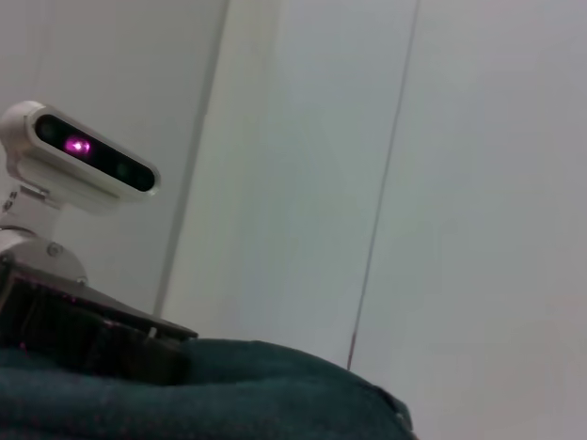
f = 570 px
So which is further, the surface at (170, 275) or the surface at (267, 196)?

surface at (170, 275)

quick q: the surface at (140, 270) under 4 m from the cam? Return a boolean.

true

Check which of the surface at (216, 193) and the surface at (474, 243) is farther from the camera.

surface at (216, 193)

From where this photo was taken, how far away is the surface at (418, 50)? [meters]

0.71

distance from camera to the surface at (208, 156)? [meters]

1.40

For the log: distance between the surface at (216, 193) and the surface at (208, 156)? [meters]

0.14

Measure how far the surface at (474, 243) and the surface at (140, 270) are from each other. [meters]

1.07

